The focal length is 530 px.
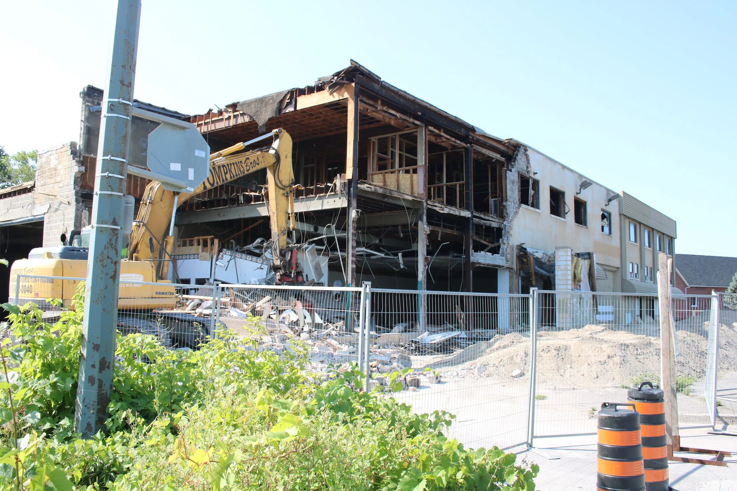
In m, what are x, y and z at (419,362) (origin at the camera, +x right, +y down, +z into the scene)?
(0.82, 1.89, 8.48)

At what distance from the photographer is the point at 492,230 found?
2523 cm

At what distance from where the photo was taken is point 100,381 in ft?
11.5

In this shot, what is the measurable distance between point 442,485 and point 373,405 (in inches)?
41.5

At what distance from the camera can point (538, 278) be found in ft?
84.9

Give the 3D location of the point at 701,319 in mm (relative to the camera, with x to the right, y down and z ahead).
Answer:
(6364, 1414, 10039)

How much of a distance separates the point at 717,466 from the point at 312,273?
14.7 m

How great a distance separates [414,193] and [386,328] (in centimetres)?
1302

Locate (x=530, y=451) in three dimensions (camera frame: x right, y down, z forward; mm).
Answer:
(1959, 2493, 6344)

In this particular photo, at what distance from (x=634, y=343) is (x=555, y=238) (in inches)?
639

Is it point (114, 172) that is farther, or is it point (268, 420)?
point (114, 172)

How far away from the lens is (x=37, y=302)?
1107cm

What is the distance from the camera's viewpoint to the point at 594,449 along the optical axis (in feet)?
21.6

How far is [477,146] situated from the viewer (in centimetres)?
2342

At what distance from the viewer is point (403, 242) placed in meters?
25.6

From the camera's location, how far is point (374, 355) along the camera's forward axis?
10.7 meters

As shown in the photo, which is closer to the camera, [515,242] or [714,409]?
[714,409]

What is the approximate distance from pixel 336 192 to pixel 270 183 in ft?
8.26

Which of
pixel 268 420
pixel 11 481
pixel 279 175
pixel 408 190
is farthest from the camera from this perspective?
pixel 408 190

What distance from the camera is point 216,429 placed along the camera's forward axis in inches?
103

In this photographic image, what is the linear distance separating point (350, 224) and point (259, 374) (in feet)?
43.2

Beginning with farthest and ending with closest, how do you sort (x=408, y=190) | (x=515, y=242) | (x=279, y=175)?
(x=515, y=242)
(x=408, y=190)
(x=279, y=175)

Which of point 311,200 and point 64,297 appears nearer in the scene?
point 64,297
